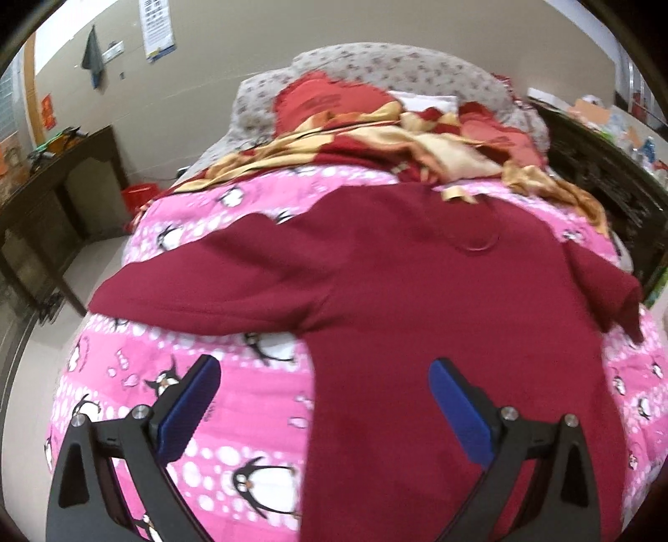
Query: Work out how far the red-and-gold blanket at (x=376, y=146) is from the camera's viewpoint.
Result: about 37.0 cm
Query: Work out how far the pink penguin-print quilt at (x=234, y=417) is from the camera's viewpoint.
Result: about 18.1 cm
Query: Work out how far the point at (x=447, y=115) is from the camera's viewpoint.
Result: about 44.1 cm
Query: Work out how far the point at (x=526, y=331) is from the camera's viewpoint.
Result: about 20.2 cm
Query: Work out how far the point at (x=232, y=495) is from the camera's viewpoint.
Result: about 13.8 cm
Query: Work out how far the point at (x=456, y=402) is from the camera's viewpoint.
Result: about 8.0 cm
